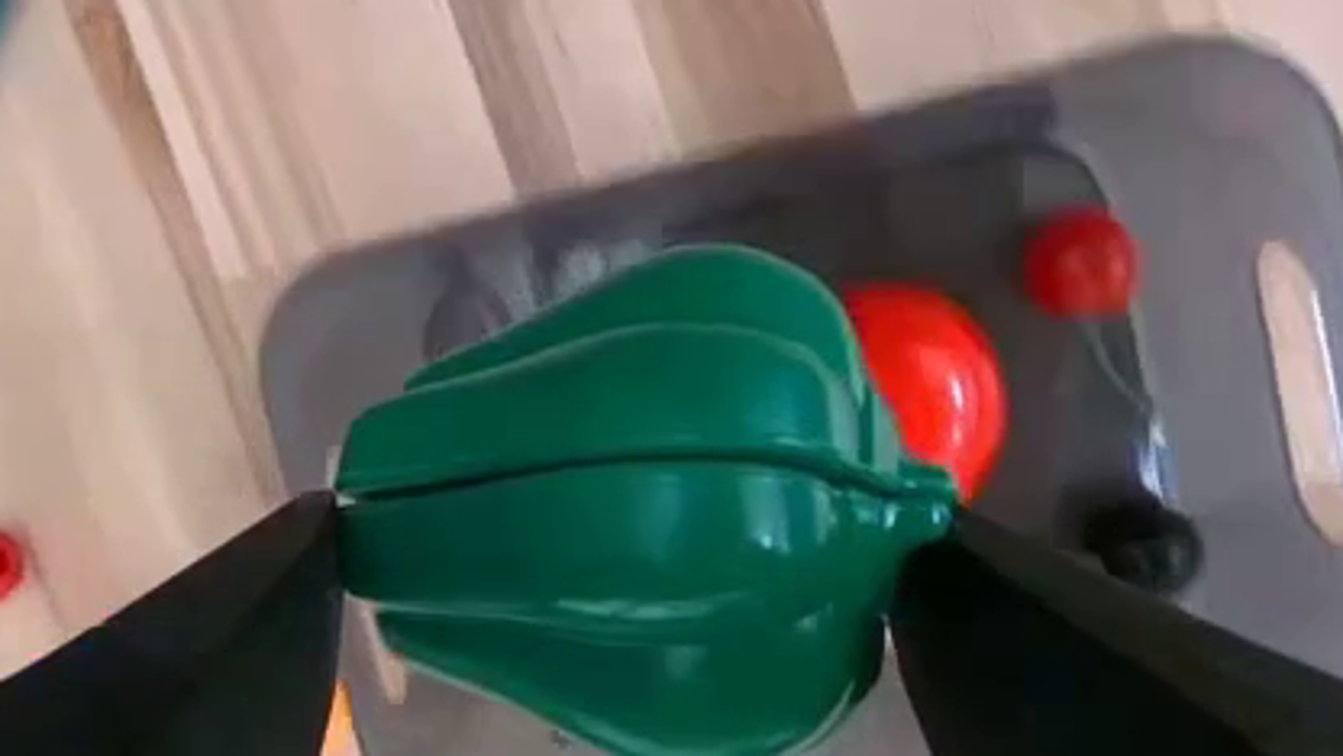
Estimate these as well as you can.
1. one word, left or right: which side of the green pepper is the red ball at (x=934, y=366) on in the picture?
right
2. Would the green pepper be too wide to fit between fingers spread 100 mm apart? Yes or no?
no
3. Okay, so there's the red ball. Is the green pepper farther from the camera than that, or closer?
closer
